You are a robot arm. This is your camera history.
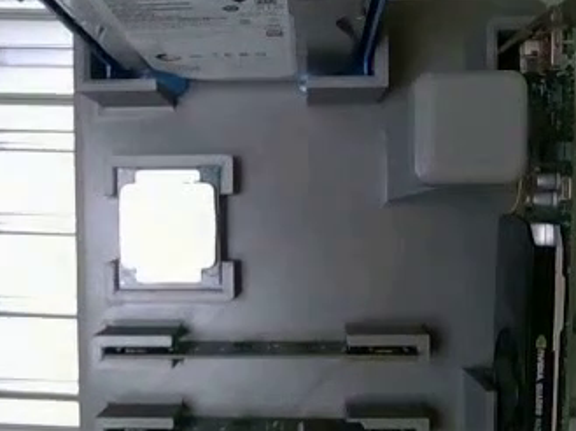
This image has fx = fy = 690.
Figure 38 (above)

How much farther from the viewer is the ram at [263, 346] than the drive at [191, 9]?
0.089 meters
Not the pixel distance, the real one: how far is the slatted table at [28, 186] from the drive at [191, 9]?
0.150 meters
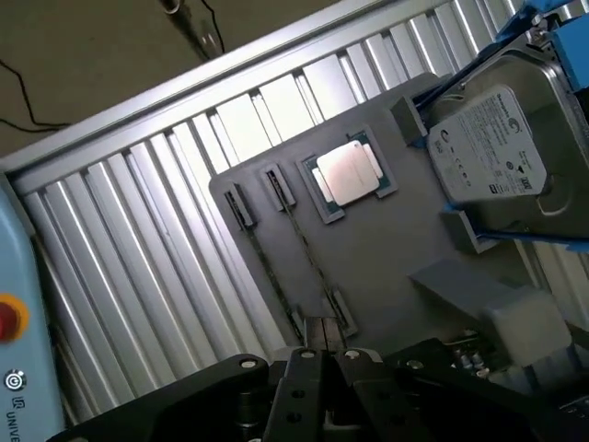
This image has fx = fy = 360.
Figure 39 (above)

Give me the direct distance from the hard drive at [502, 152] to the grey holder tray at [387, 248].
0.121 meters
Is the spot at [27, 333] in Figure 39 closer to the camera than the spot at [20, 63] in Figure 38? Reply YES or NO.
YES
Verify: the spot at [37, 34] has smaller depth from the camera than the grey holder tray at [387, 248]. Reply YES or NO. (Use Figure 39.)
NO
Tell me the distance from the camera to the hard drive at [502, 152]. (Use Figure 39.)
0.199 meters
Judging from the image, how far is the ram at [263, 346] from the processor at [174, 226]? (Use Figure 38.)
0.067 meters
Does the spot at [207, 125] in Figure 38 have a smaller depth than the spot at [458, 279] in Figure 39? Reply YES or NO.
NO
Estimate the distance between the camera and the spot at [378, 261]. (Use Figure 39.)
0.298 meters
